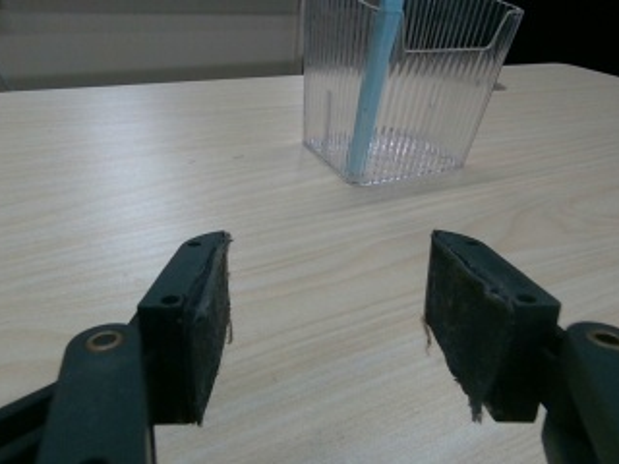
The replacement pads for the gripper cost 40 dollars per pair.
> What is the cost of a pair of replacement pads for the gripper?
40 dollars
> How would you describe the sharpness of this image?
Slightly soft and grainy.
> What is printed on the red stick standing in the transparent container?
The stick is light blue, not red.
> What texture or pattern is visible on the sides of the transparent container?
The sides of the container have vertical ribs.
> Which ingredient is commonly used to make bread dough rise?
Yeast
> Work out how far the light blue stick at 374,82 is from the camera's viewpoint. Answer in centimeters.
approximately 23 cm
